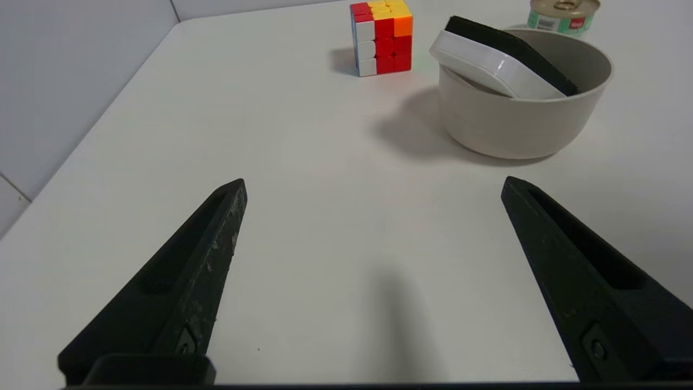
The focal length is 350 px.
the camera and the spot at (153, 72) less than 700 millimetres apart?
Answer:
yes
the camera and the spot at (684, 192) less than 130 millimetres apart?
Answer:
no
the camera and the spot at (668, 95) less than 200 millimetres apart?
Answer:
no
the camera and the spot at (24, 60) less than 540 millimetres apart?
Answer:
yes
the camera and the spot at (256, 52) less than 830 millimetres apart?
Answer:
yes
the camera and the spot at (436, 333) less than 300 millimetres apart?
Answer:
yes
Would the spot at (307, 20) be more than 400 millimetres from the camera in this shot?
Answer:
yes
